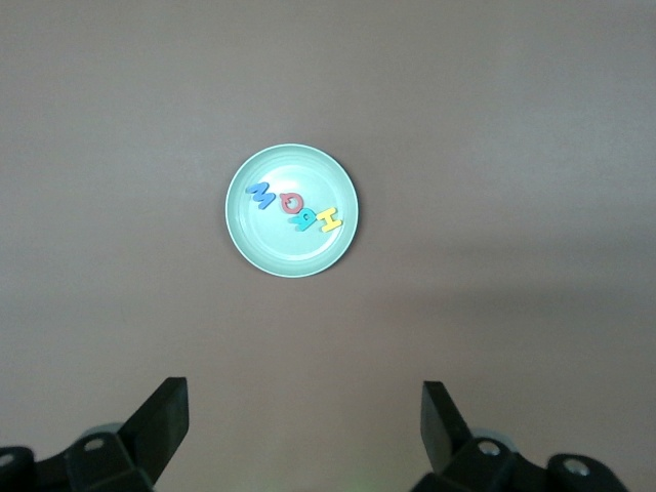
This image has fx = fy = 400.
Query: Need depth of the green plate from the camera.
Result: 24.5 in
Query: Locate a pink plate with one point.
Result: pink plate not found
